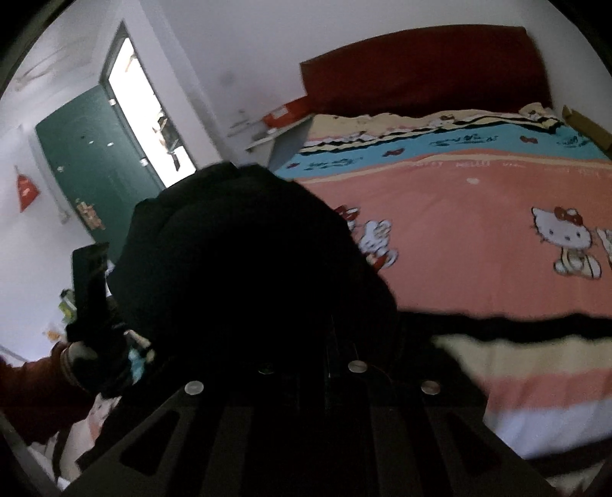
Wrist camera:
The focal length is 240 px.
[request] How much distance separates the camera from point 339,63? Answer in a sentence.
[reply] In this image, the depth of point 339,63 is roughly 100.8 cm.
[request] Point 410,256: more than 76 cm from the lens or not?
[reply] No
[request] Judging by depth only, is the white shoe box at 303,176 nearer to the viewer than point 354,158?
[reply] This image doesn't seem to have a white shoe box in it.
[request] Which is nearer in depth, the bedsheet at 479,244 or point 108,251? Answer in a sentence.
[reply] Between the bedsheet at 479,244 and point 108,251, the one closer to the camera is the bedsheet at 479,244.
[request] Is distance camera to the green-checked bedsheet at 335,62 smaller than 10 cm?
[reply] The camera can't see the green-checked bedsheet from here.
